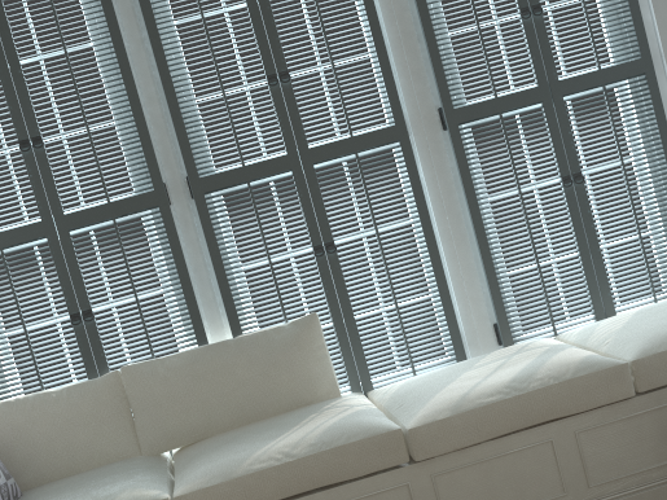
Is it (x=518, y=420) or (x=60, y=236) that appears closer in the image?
(x=518, y=420)

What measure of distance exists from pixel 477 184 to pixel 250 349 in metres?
1.09

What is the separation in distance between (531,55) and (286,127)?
3.28ft

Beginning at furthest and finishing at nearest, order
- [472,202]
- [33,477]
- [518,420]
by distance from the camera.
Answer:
[472,202] > [33,477] > [518,420]

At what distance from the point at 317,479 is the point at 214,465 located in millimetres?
357

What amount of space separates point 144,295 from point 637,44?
2.17 m

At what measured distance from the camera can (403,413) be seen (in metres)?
3.91

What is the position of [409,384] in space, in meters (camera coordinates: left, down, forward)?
(-0.28, 0.50, 4.25)

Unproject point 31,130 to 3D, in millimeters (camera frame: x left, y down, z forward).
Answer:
(1121, -444, 4250)

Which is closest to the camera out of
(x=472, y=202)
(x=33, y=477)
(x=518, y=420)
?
(x=518, y=420)

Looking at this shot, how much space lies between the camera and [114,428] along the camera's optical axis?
421 centimetres

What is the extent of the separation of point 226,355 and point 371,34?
1345mm

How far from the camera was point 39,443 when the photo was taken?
4157 millimetres

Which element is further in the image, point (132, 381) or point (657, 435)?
point (132, 381)

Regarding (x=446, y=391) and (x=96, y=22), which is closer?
(x=446, y=391)

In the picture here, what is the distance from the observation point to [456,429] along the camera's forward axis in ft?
12.2

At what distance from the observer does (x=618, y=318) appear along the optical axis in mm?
4426

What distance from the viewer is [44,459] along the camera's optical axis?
4.15 metres

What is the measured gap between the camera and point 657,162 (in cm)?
468

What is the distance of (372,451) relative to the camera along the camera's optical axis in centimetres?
371

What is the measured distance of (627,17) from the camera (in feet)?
15.2

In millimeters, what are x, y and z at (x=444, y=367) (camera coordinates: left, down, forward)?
(-422, 446, 4363)

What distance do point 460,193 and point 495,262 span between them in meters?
0.30
